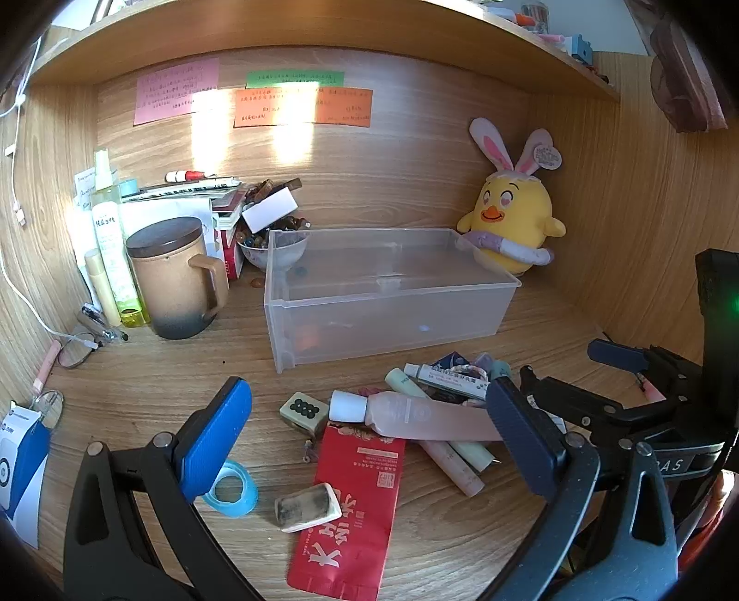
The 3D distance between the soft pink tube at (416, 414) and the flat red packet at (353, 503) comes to 73 mm.
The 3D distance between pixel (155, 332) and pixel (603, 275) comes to 617 mm.
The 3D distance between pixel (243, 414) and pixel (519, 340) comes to 316 mm.
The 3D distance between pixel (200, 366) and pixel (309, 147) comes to 339 mm.
